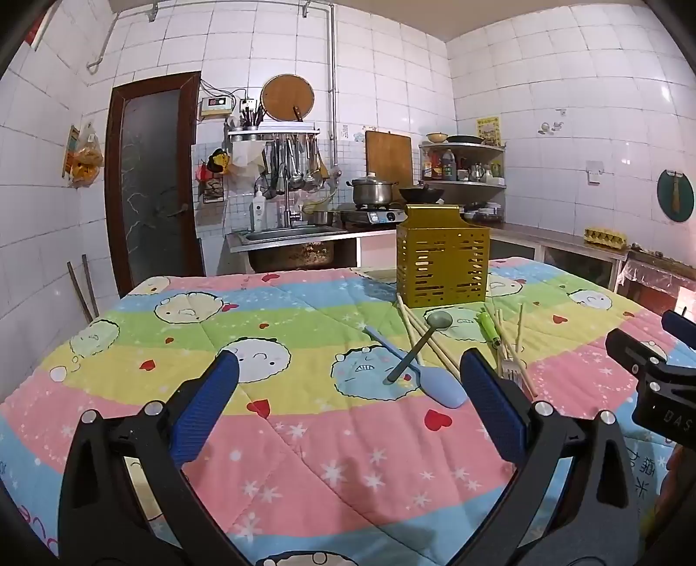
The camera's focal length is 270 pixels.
[request] I'd like the distance from the camera to the green-handled fork at [500, 344]. In cm, please. No need to be exact. Say it as you would aloud.
[reply] twenty-nine centimetres
[request] I'd like the distance from the camera to pixel [282, 200]. In cm, please. No need to be exact. Say it as you would aloud.
[reply] one hundred sixty-one centimetres
[request] I'd like the distance from the camera to the door at [148, 183]. In cm, please. No need to be exact. Say it as you would aloud.
[reply] one hundred twenty-six centimetres
[request] I'd like the distance from the camera to the light blue spoon at [429, 383]. In cm, please. No need to be exact. Say it as you would aloud.
[reply] twenty-four centimetres
